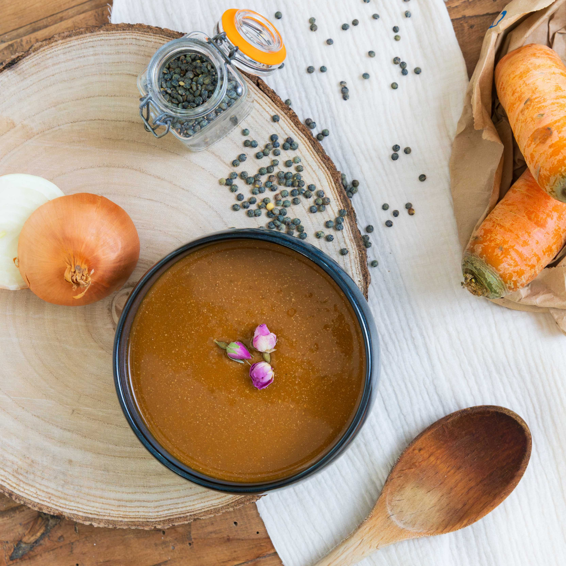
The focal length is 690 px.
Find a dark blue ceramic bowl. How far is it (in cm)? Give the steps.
Location: (315, 258)
Endpoints: (118, 394), (373, 321)
Apparent span = √((373 - 118)² + (394 - 321)²) = 265 px
Real span ≈ 14.3 cm
Distance = focal length × real span / apparent span = 690 × 14.3 / 265 = 37.2 cm
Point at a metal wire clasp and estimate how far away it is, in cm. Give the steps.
Location: (157, 120)
Endpoints: (141, 97), (165, 134)
Apparent span = √((165 - 141)² + (134 - 97)²) = 44 px
Real span ≈ 2.5 cm
Distance = focal length × real span / apparent span = 690 × 2.5 / 44 = 39.2 cm
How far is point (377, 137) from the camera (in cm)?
46.0
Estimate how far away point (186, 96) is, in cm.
40.0
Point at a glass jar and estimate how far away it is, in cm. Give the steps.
Location: (218, 84)
Endpoints: (147, 130), (271, 23)
Apparent span = √((271 - 147)² + (130 - 23)²) = 164 px
Real span ≈ 9.5 cm
Distance = focal length × real span / apparent span = 690 × 9.5 / 164 = 40.0 cm
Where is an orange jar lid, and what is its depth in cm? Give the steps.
Location: (245, 41)
Endpoints: (224, 13), (283, 61)
Apparent span = √((283 - 224)² + (61 - 13)²) = 76 px
Real span ≈ 4.4 cm
Distance = focal length × real span / apparent span = 690 × 4.4 / 76 = 39.9 cm
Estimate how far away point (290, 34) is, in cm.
46.0
